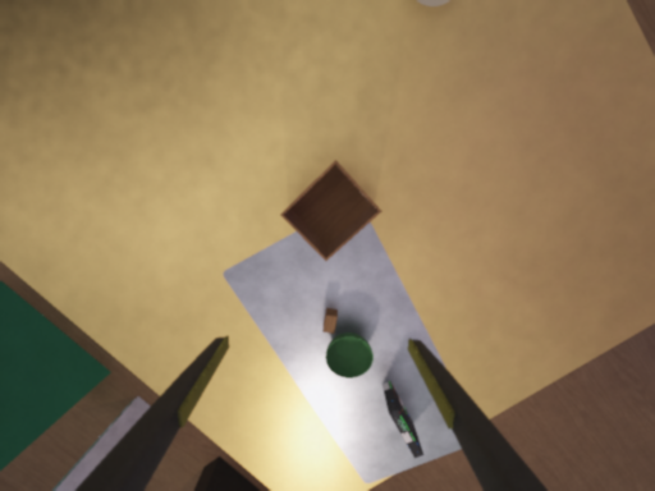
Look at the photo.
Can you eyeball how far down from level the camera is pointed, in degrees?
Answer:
75
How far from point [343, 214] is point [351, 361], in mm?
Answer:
289
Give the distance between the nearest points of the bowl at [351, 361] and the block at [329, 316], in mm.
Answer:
7
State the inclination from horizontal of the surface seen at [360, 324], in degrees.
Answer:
0
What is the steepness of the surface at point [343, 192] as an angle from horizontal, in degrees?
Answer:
0
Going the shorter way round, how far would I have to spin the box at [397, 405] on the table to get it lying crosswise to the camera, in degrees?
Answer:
62
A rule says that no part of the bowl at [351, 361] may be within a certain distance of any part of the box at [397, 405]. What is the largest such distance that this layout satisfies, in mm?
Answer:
71
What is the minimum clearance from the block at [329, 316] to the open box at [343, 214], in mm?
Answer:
116
